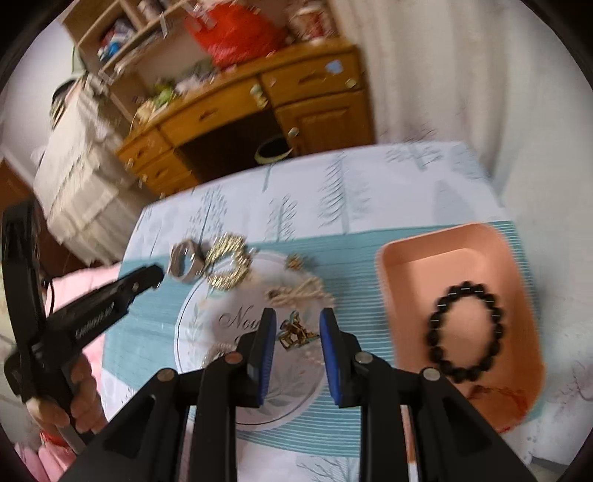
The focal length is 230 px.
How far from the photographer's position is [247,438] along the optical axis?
0.570ft

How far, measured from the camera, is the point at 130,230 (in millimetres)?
1220

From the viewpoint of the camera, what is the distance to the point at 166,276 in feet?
1.029

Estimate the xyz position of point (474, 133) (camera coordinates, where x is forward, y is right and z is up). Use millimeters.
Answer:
(235, 278, 191)

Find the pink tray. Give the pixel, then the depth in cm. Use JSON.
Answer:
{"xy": [407, 251], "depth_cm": 19.2}

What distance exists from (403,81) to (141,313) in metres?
0.669

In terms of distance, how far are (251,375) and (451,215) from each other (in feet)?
0.849

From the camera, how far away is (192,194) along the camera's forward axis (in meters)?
0.392

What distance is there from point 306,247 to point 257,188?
140 millimetres

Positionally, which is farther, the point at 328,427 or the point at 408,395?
the point at 328,427

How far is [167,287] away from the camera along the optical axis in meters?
0.301

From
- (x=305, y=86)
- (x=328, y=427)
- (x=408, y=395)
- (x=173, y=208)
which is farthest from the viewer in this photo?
(x=305, y=86)

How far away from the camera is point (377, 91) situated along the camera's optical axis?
1.722 feet

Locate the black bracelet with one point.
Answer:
[465,330]

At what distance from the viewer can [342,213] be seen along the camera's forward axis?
0.264 m

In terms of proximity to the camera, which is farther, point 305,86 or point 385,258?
point 305,86

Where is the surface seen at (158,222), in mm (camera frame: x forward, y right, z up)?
(394, -282, 66)

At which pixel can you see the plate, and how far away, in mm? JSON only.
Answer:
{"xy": [208, 297], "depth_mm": 269}

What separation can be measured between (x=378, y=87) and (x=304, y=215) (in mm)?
548

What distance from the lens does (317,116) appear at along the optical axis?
0.744 m
